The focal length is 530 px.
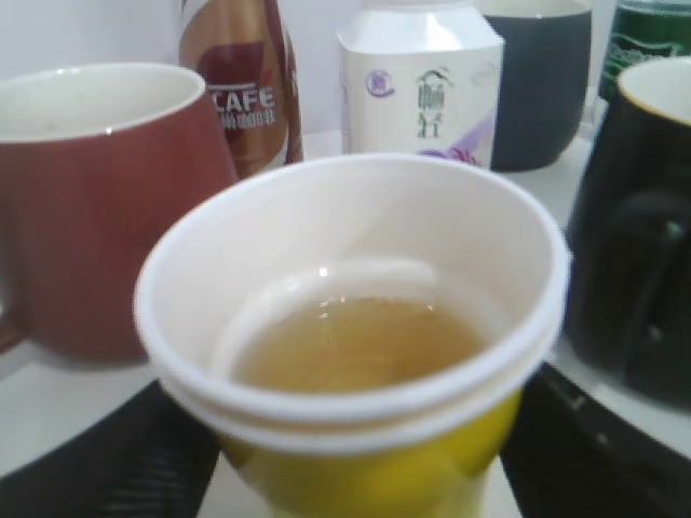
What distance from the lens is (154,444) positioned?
7.8 cm

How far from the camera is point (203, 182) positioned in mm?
169

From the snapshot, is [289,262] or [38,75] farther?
[38,75]

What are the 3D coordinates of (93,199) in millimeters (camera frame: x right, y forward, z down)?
(-69, 146, -12)

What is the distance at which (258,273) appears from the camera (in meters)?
0.110

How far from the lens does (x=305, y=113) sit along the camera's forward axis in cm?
37.4

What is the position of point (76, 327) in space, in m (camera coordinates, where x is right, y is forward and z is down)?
(-0.084, 0.166, 0.027)

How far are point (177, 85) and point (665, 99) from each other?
167 millimetres

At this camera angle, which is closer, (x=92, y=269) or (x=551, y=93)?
(x=92, y=269)

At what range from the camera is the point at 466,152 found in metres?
0.196

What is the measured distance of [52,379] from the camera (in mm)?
176

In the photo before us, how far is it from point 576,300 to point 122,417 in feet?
0.379

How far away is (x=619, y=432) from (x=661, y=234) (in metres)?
0.064

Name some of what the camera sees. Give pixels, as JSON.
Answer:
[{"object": "yellow cup", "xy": [356, 475]}]

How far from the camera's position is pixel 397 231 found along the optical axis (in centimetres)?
11.6

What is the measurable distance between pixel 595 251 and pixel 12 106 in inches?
7.48

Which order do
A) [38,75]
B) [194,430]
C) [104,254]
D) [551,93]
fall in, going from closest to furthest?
1. [194,430]
2. [104,254]
3. [38,75]
4. [551,93]

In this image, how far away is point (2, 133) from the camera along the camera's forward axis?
0.177 meters
